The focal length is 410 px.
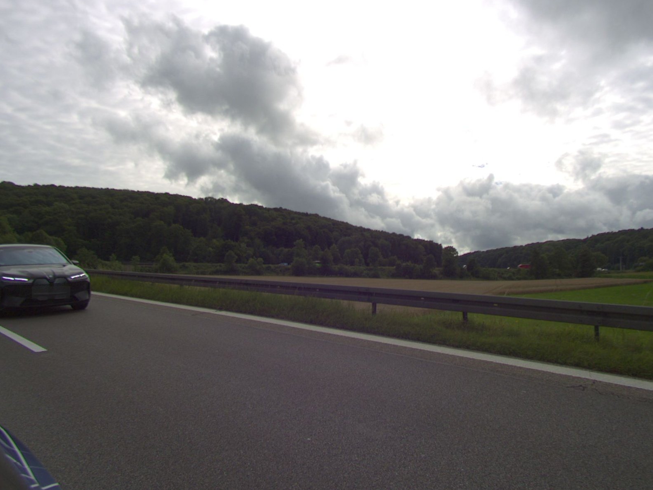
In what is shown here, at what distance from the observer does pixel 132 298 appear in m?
13.9

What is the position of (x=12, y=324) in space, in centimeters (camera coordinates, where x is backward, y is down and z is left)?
(-894, 162, 658)

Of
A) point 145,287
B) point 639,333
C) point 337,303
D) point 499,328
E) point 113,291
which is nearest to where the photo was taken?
point 639,333

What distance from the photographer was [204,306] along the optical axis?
36.5ft

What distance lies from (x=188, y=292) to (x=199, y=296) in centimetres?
63

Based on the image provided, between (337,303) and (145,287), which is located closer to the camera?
(337,303)

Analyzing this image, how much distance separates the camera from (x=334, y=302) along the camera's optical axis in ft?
29.3

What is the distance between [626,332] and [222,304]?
8492mm

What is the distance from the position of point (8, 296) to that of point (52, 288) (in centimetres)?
100

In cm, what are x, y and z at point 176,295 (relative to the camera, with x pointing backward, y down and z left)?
(-1243, 145, 444)

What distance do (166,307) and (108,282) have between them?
6641mm

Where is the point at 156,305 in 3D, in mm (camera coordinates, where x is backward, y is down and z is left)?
(-11731, 1650, 4755)

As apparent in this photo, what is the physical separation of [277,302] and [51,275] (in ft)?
25.0

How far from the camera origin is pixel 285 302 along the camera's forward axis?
31.1 ft

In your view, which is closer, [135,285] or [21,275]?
[21,275]

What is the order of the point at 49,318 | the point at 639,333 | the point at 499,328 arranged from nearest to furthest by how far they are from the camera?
the point at 639,333
the point at 49,318
the point at 499,328

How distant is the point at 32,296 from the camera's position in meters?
12.0

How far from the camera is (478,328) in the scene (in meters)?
36.1

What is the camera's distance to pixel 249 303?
388 inches

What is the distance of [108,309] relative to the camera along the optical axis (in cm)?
1112

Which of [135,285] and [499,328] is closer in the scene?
[135,285]

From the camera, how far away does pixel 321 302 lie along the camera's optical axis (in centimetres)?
870

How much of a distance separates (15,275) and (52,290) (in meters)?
1.00
